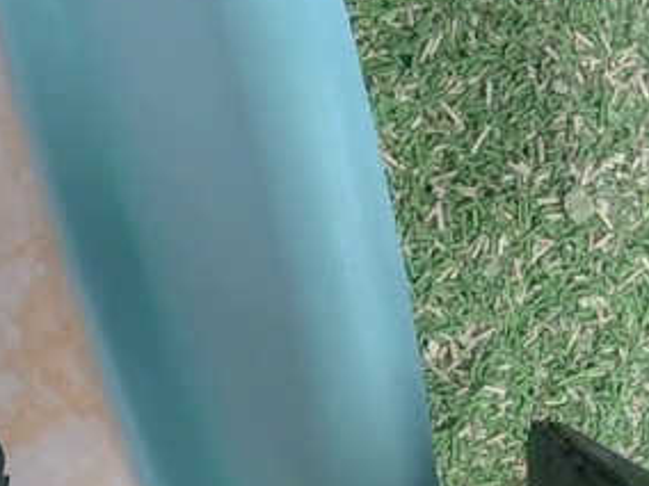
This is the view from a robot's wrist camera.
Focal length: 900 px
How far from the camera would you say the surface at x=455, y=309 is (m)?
Close to 0.273 m.
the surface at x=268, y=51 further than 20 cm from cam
No.
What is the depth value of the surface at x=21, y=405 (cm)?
I'd say 25.6 cm.
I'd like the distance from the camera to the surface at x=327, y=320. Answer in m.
Maybe 0.128 m.
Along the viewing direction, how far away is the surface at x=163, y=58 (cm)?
Depth: 14.4 cm.
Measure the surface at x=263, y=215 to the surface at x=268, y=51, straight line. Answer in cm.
Straight line: 2.3 cm.
